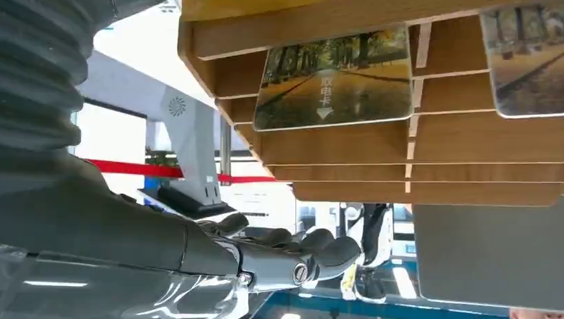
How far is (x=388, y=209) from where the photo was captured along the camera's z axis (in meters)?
2.10

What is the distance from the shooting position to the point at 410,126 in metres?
0.16

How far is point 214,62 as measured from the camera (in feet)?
0.53

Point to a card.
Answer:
(332,78)

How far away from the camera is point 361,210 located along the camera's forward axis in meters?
1.92

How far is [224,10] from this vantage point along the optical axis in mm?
130

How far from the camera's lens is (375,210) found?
2071 mm

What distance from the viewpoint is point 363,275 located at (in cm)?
210.2
